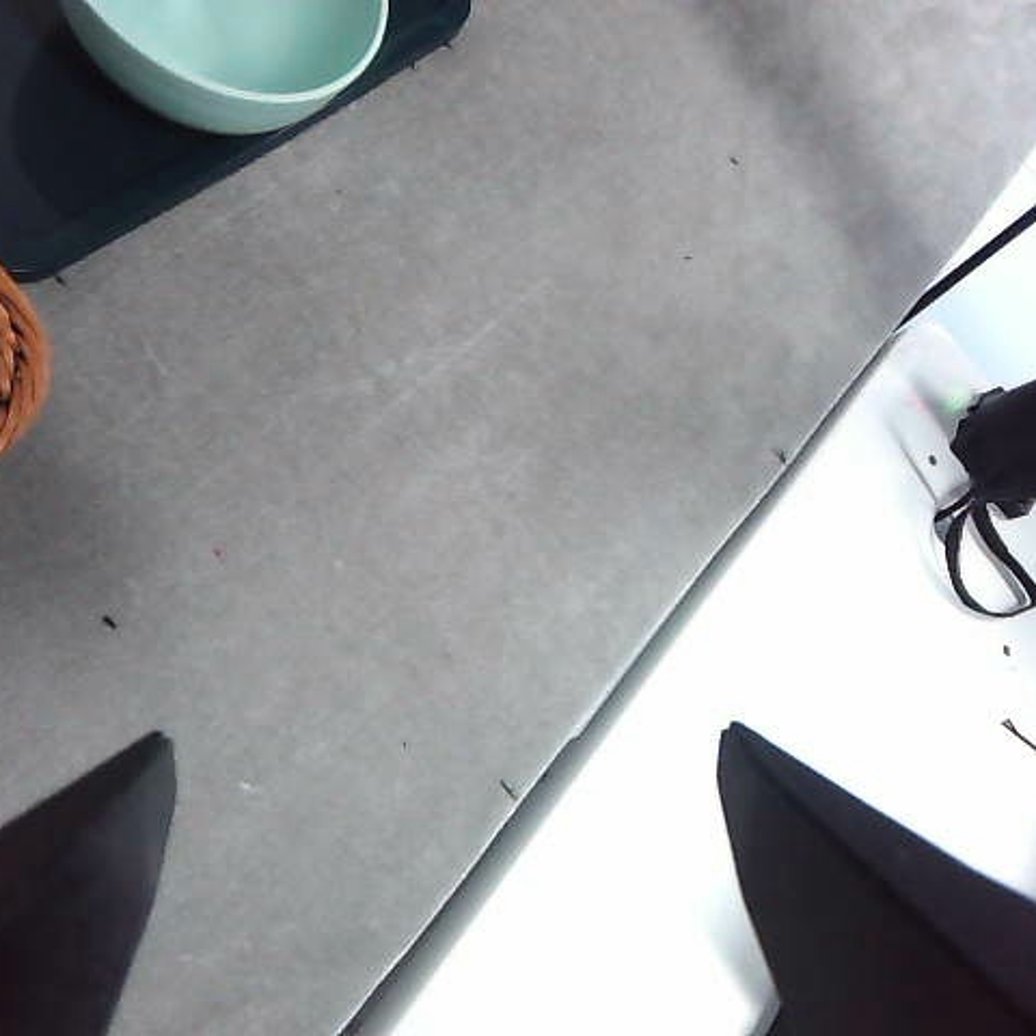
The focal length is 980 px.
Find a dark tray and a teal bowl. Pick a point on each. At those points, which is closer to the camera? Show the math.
Dark tray: pixel (48, 160), depth ≈ 35.3 cm
Teal bowl: pixel (253, 63), depth ≈ 39.3 cm
Compare the depths: 35.3 < 39.3
Closer: dark tray
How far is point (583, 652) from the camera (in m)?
0.401
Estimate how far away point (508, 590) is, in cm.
39.4
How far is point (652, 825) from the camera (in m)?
0.390
